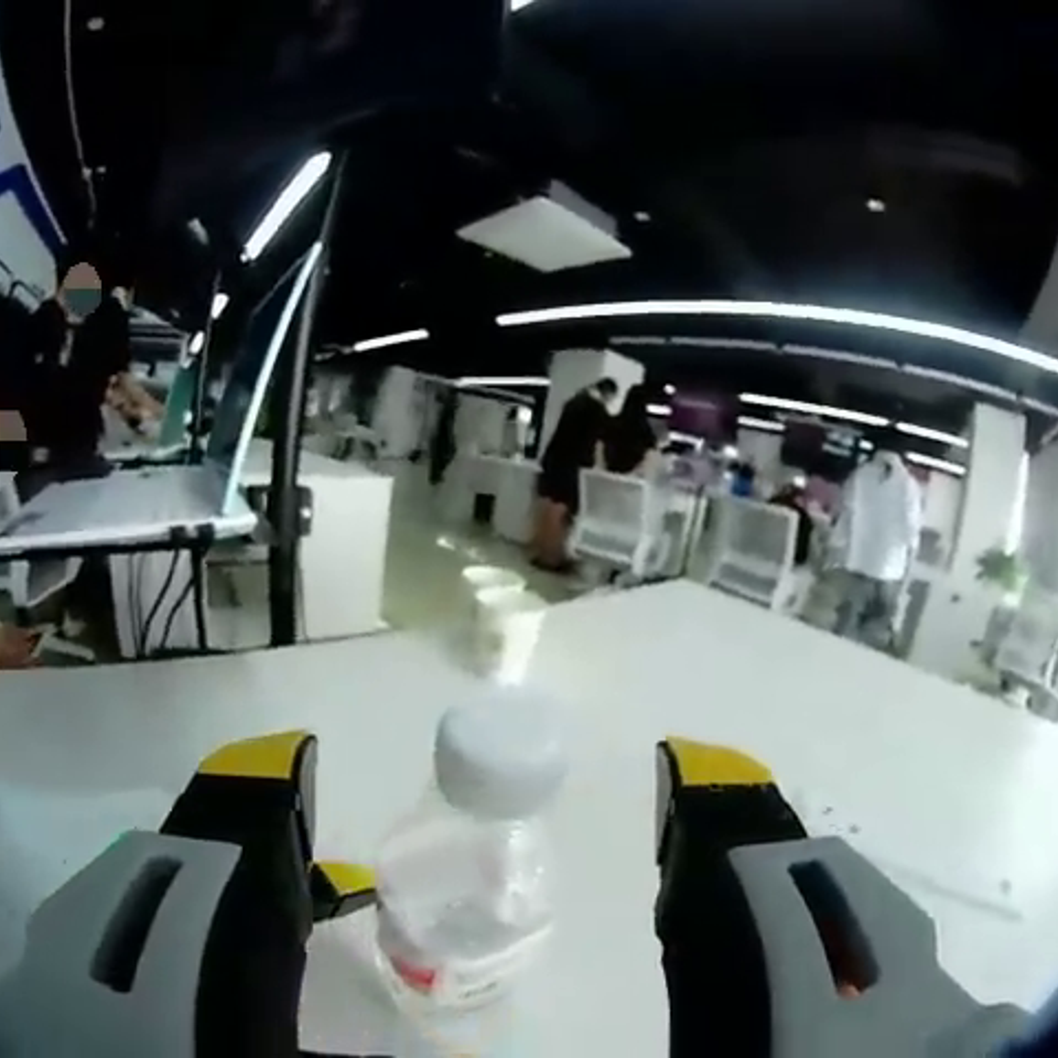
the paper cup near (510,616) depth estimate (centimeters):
44.6
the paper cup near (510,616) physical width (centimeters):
6.4
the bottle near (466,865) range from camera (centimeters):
9.8
